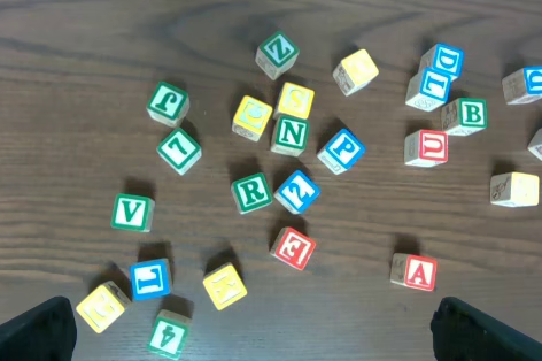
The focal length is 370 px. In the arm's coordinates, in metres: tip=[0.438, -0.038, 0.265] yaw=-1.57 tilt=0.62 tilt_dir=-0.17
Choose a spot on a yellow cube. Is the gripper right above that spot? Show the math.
Yellow cube: pixel (223, 284)
Going straight down, the gripper lands at: (217, 268)
Gap right in the picture ≈ 0.006 m
Gap up in the picture ≈ -0.014 m
Picture right, in the arm's axes = (cos(yaw), sin(yaw)) = (cos(-1.57), sin(-1.57)) = (0.001, -1.000)
Picture up, in the arm's axes = (-sin(yaw), cos(yaw)) = (1.000, 0.001)
Move = gap right × picture right + gap up × picture up = 0.006 × (0.001, -1.000) + (-0.014) × (1.000, 0.001) = (-0.014, -0.006) m
New position = tip + move = (0.438, -0.038) + (-0.014, -0.006) = (0.424, -0.044) m
Distance to move = √((-0.014)² + (-0.006)²) = 0.015 m
Lined up (within 0.02 m)? 0.015 < 0.02, so yes
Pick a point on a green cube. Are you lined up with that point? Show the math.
Green cube: pixel (252, 192)
Going straight down, the gripper lands at: (217, 268)
Gap right in the picture ≈ 0.031 m
Gap up in the picture ≈ 0.068 m
Picture right, in the arm's axes = (cos(yaw), sin(yaw)) = (cos(-1.57), sin(-1.57)) = (0.001, -1.000)
Picture up, in the arm's axes = (-sin(yaw), cos(yaw)) = (1.000, 0.001)
Move = gap right × picture right + gap up × picture up = 0.031 × (0.001, -1.000) + 0.068 × (1.000, 0.001) = (0.068, -0.031) m
New position = tip + move = (0.438, -0.038) + (0.068, -0.031) = (0.506, -0.069) m
Distance to move = √(0.068² + (-0.031)²) = 0.075 m
Lined up (within 0.02 m)? 0.075 ≥ 0.02, so no
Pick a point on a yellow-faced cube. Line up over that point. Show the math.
Yellow-faced cube: pixel (297, 95)
Going straight down, the gripper lands at: (217, 268)
Gap right in the picture ≈ 0.074 m
Gap up in the picture ≈ 0.162 m
Picture right, in the arm's axes = (cos(yaw), sin(yaw)) = (cos(-1.57), sin(-1.57)) = (0.001, -1.000)
Picture up, in the arm's axes = (-sin(yaw), cos(yaw)) = (1.000, 0.001)
Move = gap right × picture right + gap up × picture up = 0.074 × (0.001, -1.000) + 0.162 × (1.000, 0.001) = (0.162, -0.074) m
New position = tip + move = (0.438, -0.038) + (0.162, -0.074) = (0.600, -0.112) m
Distance to move = √(0.162² + (-0.074)²) = 0.178 m
Lined up before moving (within 0.02 m)? 0.178 ≥ 0.02, so no
